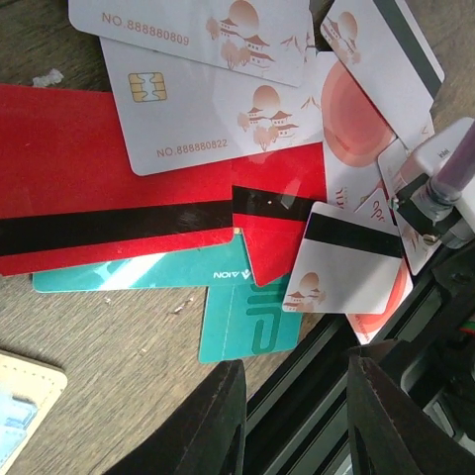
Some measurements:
The red credit card at (60, 200): how far above or below the gripper axis, as the wrist camera sees it, in mm?
Up 33 mm
How far does the red credit card at (60, 200) sit to either side of the jaws, in mm?
Left 73 mm
how much further does the gripper need to advance to be level with the red credit card at (60, 200)
Measure in mm.
About 42 mm
